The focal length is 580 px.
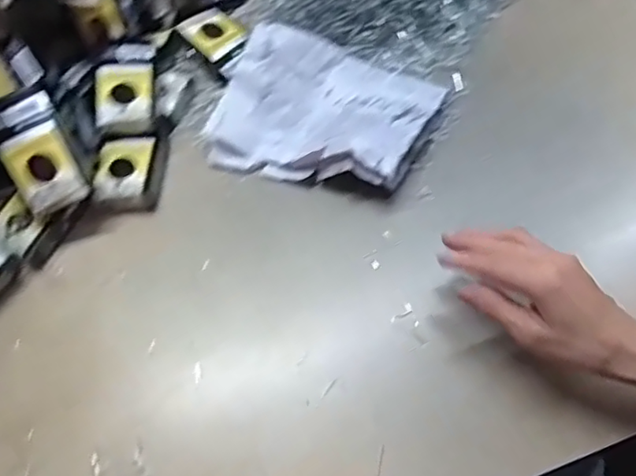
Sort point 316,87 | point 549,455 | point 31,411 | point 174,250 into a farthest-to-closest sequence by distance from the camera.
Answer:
point 316,87 > point 174,250 > point 31,411 > point 549,455

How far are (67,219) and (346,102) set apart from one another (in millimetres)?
275

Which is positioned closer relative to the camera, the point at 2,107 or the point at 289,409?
the point at 289,409

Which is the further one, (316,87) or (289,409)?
(316,87)

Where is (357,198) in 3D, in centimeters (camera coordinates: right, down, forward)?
(3.6, -3.5, 52.3)

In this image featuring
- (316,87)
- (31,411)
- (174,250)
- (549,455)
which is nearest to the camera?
(549,455)

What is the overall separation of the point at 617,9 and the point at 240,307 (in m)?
0.48

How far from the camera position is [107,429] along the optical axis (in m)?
0.45

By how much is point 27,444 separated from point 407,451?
0.28 metres

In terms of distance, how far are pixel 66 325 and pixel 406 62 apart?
401 mm

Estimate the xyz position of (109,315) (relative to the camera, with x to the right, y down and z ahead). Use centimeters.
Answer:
(-17.2, 6.5, 50.0)

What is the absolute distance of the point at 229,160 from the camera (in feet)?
1.81

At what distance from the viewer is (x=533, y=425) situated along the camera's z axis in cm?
41.3

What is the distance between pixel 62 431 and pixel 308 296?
8.23 inches

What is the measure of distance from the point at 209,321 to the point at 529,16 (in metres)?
0.44

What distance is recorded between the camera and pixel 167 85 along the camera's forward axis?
591 millimetres

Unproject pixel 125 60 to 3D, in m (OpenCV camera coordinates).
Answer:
(-0.179, -0.165, 0.580)

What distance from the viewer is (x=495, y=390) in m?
0.43

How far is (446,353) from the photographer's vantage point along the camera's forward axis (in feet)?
1.45

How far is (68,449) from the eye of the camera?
0.44 meters

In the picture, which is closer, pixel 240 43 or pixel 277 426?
pixel 277 426

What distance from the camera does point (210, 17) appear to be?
633mm

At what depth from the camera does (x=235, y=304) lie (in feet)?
1.59
